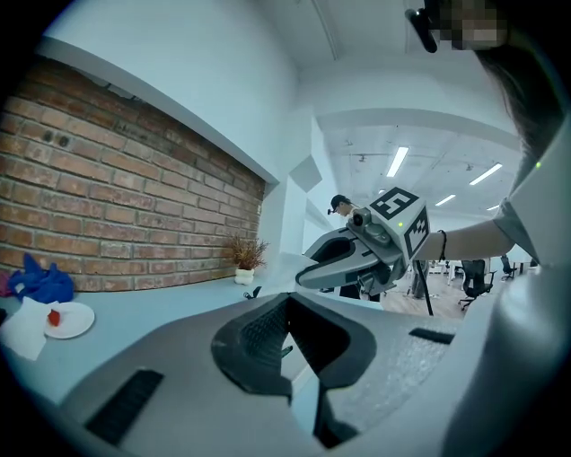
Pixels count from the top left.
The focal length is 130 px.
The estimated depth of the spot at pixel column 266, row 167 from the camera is 79.3 centimeters.
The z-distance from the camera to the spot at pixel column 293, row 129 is 94.9 centimeters.
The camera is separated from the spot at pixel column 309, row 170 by 101.0 centimeters.
